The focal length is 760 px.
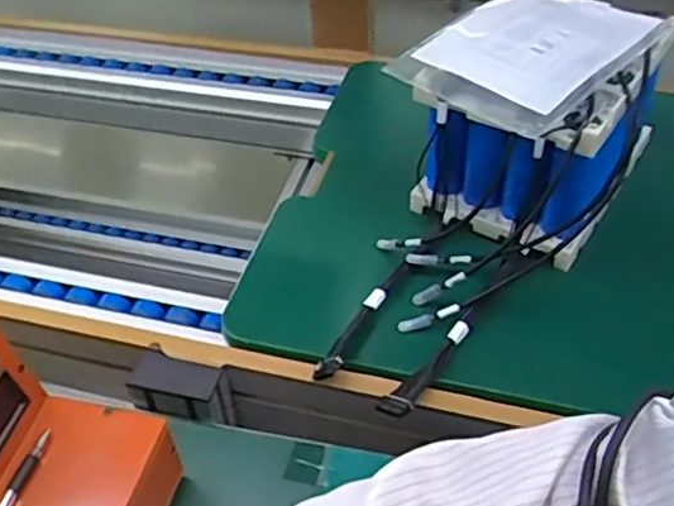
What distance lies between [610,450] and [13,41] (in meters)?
1.120

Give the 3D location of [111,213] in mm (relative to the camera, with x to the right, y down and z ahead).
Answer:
(-420, -74, 1417)

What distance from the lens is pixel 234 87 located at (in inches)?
42.41

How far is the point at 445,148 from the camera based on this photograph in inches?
29.39

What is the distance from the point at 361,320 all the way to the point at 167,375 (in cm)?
18.1

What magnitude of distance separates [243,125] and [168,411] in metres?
0.518

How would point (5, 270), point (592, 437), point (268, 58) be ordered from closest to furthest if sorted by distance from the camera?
point (592, 437), point (5, 270), point (268, 58)

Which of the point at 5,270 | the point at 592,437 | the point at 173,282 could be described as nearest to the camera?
the point at 592,437

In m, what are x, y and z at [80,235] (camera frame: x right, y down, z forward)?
(-0.475, -0.032, 1.405)

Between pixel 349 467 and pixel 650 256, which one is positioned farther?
pixel 650 256

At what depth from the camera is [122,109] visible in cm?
113.9

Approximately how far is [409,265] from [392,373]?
0.123m

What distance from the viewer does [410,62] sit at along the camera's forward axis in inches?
28.28

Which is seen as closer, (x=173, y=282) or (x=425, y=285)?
(x=425, y=285)

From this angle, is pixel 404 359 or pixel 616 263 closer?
pixel 404 359

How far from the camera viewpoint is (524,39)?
727mm

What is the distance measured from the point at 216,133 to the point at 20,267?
0.386 meters

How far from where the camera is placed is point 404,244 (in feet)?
2.458

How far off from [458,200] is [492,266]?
91 mm

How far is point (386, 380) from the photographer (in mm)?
659

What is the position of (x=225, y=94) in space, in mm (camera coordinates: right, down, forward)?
(-159, -226, 1078)

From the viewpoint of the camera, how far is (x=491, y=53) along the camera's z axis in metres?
0.709

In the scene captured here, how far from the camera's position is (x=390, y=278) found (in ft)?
2.413
